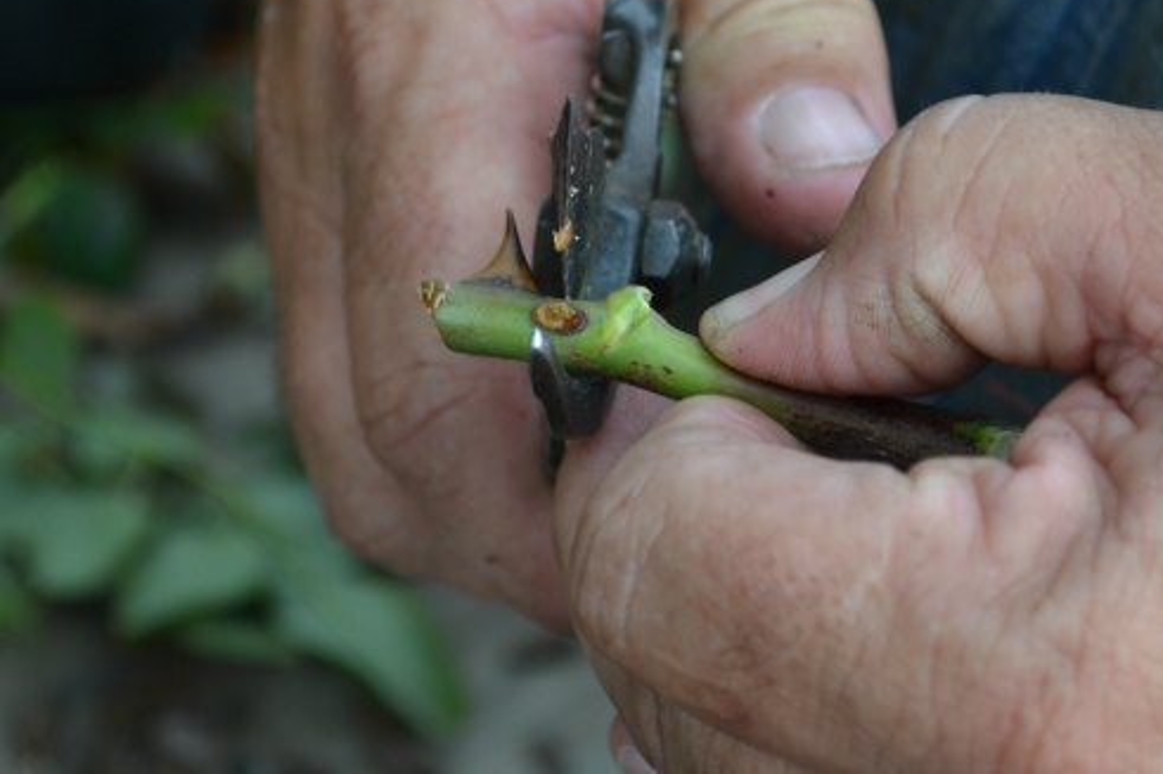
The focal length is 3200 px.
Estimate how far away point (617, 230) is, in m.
0.389
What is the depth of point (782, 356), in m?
0.370
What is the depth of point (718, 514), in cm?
34.5
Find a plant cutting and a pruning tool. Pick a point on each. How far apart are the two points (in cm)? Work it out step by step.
Plant cutting: pixel (685, 363), depth: about 37.2 cm
Pruning tool: pixel (612, 197), depth: about 39.4 cm
Difference in the image plane: about 2.2 cm
Depth difference = 39.4 - 37.2 = 2.2 cm
Total distance = sqrt(difference in the image plane^2 + depth difference^2) = sqrt(2.2^2 + 2.2^2) = 3.1 cm
